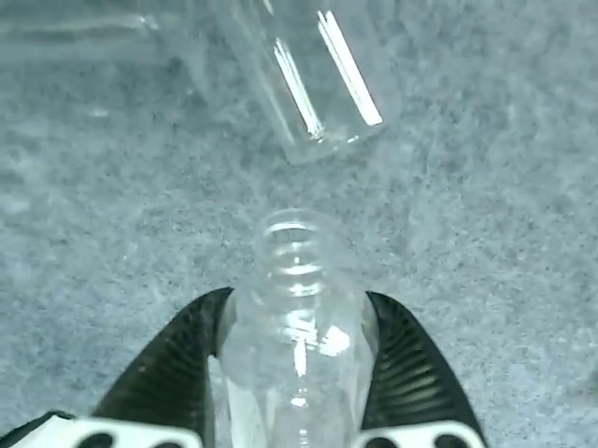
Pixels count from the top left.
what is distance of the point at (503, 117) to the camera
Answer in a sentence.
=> From the lens, the point at (503, 117) is about 16.2 centimetres away.
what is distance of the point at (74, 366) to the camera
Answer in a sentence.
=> From the lens, the point at (74, 366) is about 18.8 centimetres away.
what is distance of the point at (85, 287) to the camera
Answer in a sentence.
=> From the lens, the point at (85, 287) is about 17.7 centimetres away.
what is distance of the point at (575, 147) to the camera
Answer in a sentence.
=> From the lens, the point at (575, 147) is about 16.7 centimetres away.
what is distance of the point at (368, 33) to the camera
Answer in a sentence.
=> From the lens, the point at (368, 33) is about 15.1 centimetres away.
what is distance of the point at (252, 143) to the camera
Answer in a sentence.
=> From the lens, the point at (252, 143) is about 16.1 centimetres away.
